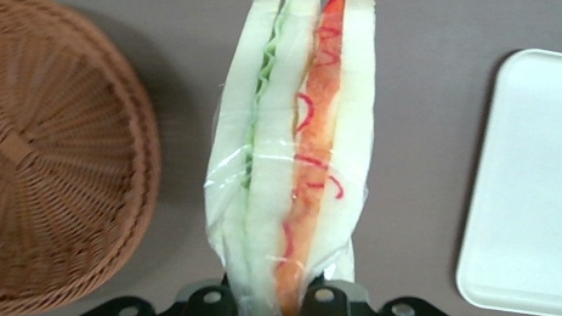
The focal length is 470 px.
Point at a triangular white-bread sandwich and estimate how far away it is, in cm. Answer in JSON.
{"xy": [294, 136], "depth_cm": 14.0}
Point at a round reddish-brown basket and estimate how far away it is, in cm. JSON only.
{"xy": [43, 147], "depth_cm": 44.1}
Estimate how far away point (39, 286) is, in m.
0.432
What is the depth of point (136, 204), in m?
0.415
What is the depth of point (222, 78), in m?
0.454
